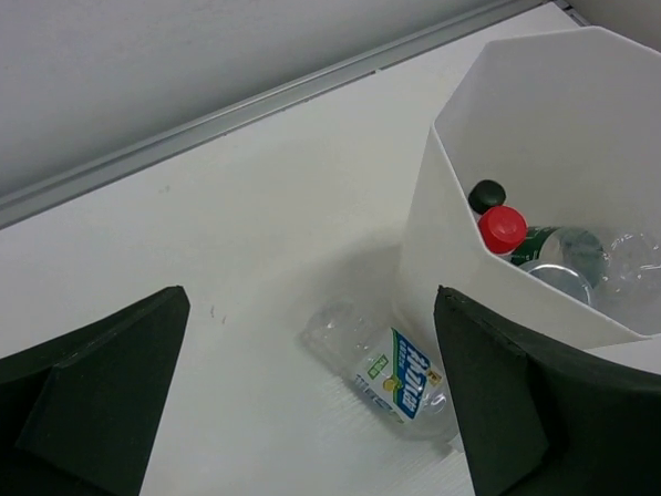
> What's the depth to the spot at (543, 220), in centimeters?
Around 43.1 cm.
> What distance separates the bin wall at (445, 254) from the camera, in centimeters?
Around 29.4 cm.
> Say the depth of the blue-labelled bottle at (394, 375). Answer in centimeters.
Around 41.6 cm.
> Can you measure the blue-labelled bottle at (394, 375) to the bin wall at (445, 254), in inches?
Around 6.7 in.
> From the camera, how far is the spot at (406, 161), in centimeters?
Around 59.7 cm.
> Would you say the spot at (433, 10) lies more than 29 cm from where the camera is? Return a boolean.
True
